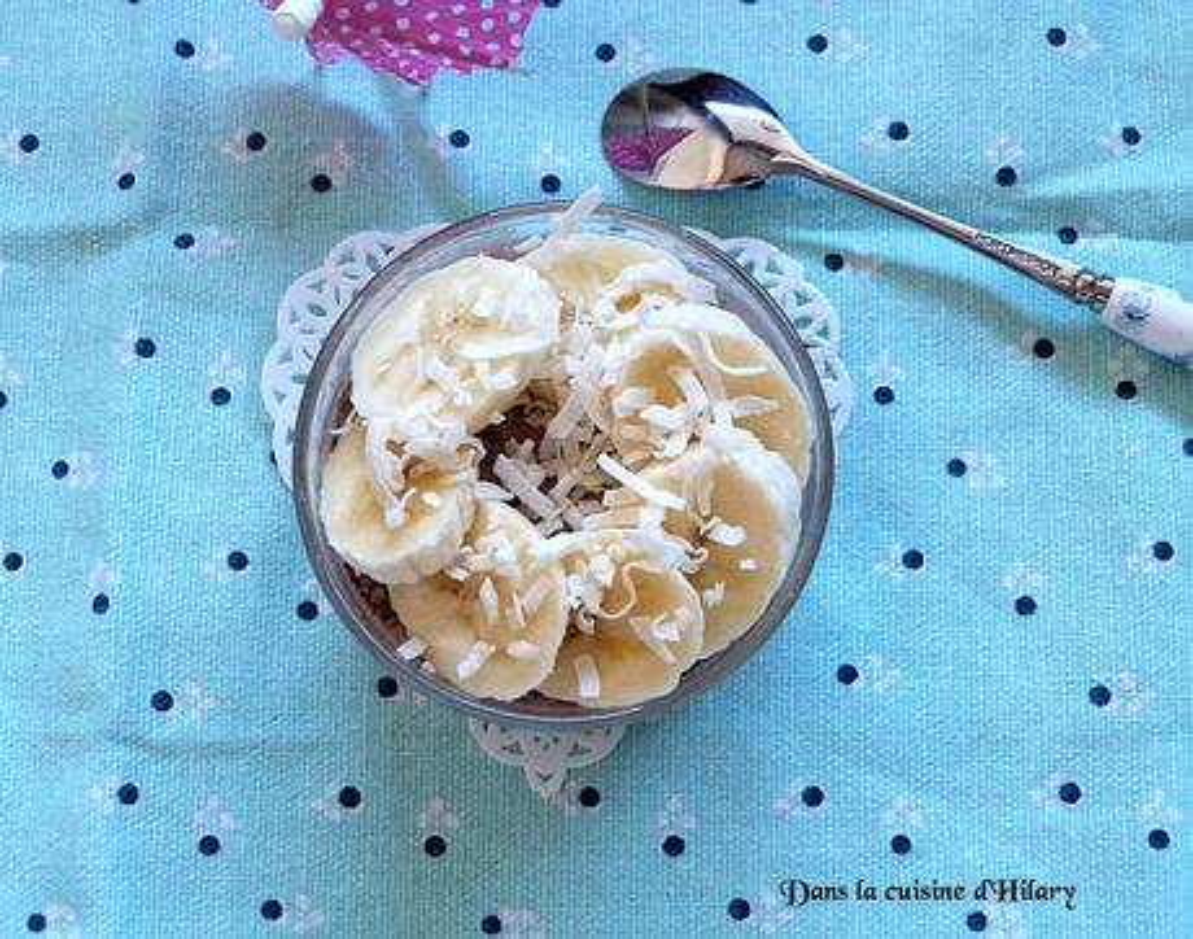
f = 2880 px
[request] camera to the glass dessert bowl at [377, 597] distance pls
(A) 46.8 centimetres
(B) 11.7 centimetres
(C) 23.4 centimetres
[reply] (A)
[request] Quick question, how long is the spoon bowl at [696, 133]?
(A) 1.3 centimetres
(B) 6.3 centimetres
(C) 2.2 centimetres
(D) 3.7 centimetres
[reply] (D)
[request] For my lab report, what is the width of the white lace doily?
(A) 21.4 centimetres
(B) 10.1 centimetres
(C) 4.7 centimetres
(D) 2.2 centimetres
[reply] (B)
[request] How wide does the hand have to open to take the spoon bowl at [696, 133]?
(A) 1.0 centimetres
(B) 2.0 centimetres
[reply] (B)
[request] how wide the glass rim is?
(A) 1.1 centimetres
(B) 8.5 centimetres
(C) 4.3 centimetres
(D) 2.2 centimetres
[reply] (B)
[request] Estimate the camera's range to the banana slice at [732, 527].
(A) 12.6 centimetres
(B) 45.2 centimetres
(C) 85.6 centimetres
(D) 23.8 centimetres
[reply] (B)
